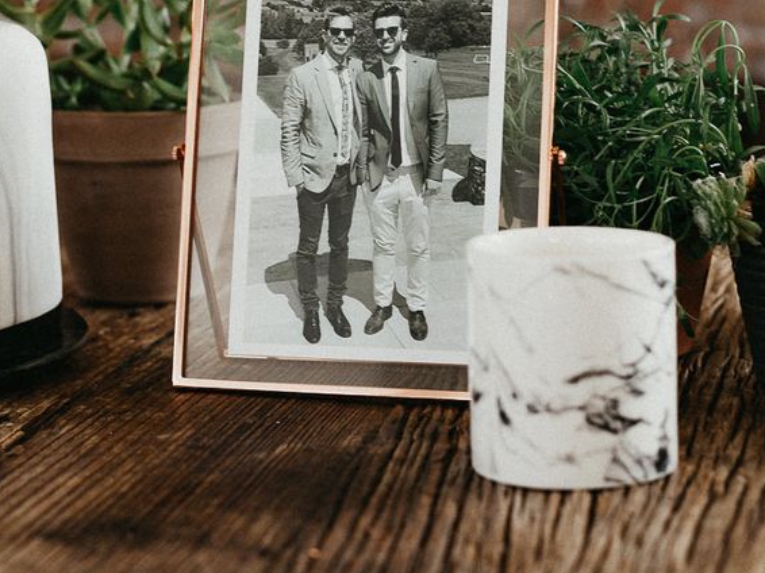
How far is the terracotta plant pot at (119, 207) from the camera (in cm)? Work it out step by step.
Edge pixels: (119, 112), (119, 305)
Real size ≈ 13.5 cm
Size in the image = 305 − 112 = 193 px
Focal length ≈ 1270 px
Distance = focal length × real size / size in the image = 1270 × 13.5 / 193 = 88.8 cm
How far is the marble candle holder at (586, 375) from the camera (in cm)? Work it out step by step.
Edge pixels: (573, 226), (573, 490)
Real size ≈ 11.3 cm
Size in the image = 490 − 226 = 264 px
Distance = focal length × real size / size in the image = 1270 × 11.3 / 264 = 54.4 cm
